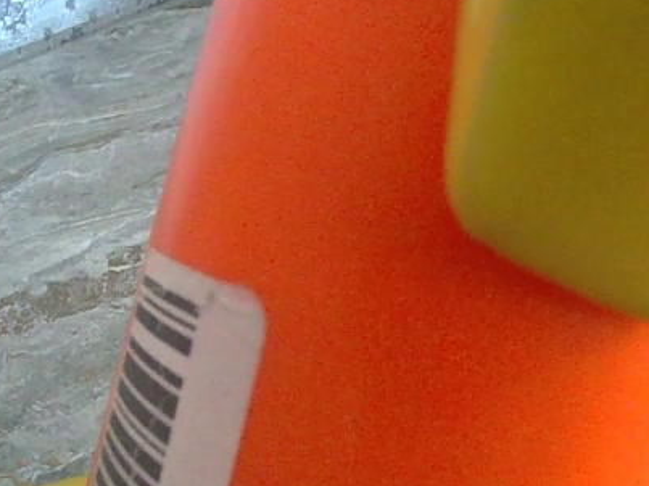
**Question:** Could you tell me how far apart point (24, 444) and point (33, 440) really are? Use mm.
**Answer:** 4mm

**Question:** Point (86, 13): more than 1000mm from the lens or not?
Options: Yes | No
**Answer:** No

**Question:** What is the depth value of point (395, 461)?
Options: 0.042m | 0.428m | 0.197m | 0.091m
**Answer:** 0.042m

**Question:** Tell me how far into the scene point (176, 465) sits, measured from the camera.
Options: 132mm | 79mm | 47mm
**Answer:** 47mm

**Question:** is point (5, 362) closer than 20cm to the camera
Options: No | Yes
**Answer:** No

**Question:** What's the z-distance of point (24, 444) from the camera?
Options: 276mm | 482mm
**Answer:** 276mm

